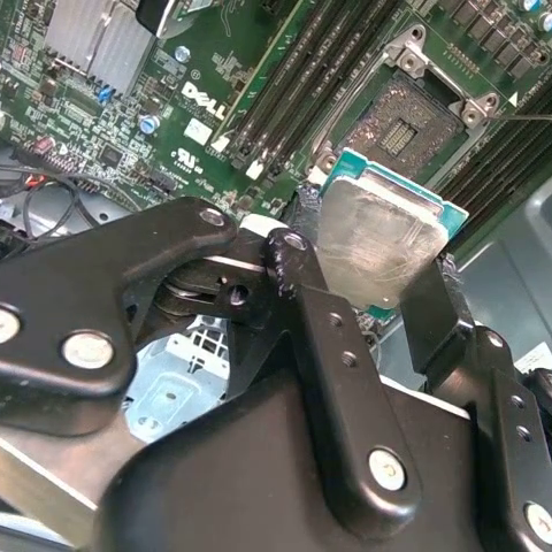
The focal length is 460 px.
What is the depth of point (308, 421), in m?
0.071
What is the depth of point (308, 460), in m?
0.065
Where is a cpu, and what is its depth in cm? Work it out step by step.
Location: (376, 235)
Endpoints: (320, 209), (425, 266)
Span in the image = sqrt((425 - 320)^2 + (266 - 209)^2) = 119 px
True span: about 3.9 cm
Distance = focal length * true span / span in the image = 460 * 3.9 / 119 = 15.1 cm
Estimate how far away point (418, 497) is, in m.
0.061
